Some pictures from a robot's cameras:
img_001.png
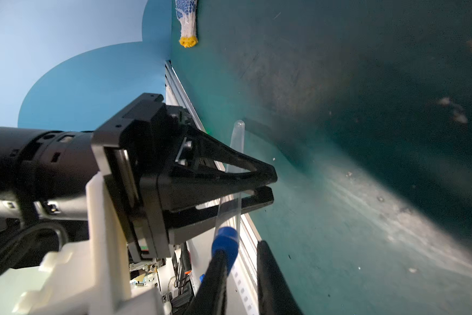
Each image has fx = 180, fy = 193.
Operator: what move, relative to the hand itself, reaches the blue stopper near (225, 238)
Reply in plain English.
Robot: 0.7cm left, 0.8cm up and 0.3cm forward, gripper frame.
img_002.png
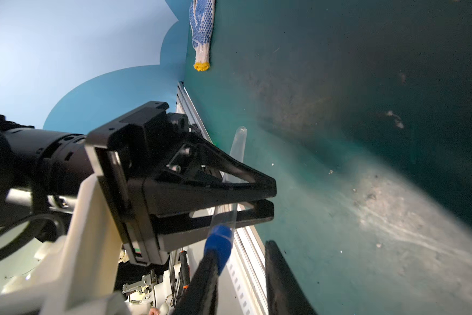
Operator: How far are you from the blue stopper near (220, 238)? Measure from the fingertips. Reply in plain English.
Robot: approx 1.4cm
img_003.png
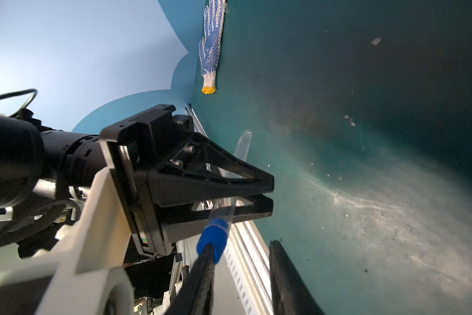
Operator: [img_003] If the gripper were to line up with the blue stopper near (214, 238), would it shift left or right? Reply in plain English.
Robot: Left, no doubt.
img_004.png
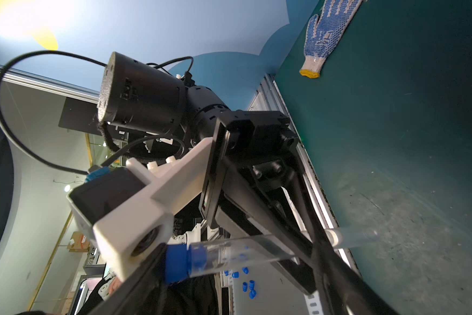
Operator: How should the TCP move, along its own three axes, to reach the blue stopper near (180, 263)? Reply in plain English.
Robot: Go 3.0cm left, 0.1cm down and 0.4cm back.
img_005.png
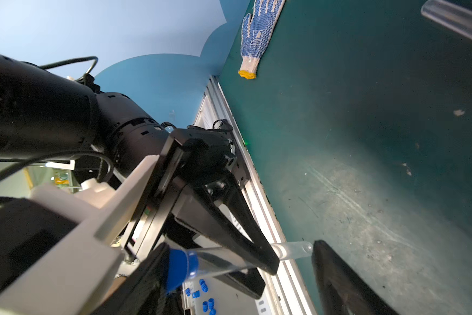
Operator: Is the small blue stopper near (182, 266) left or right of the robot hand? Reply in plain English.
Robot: The small blue stopper near (182, 266)? left.
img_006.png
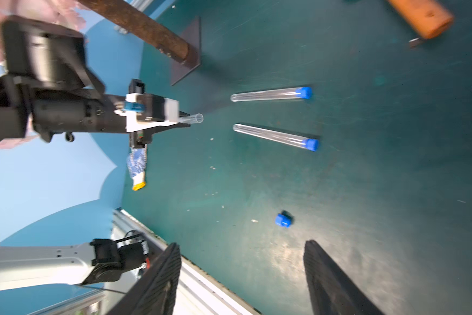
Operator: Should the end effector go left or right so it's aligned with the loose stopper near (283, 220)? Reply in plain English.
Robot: I'm going with right.
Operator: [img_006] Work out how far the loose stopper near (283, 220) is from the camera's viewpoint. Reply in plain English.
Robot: I'd say 27.1cm.
